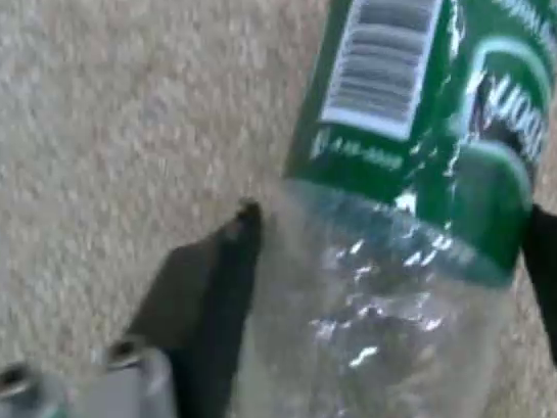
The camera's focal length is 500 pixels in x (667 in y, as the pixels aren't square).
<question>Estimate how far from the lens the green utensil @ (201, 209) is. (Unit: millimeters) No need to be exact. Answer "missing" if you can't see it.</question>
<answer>missing</answer>
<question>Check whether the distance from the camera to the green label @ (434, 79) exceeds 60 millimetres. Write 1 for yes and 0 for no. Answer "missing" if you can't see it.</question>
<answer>1</answer>
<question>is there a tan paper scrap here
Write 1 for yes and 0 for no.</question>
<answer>0</answer>
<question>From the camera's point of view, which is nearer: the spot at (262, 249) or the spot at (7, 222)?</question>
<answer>the spot at (262, 249)</answer>
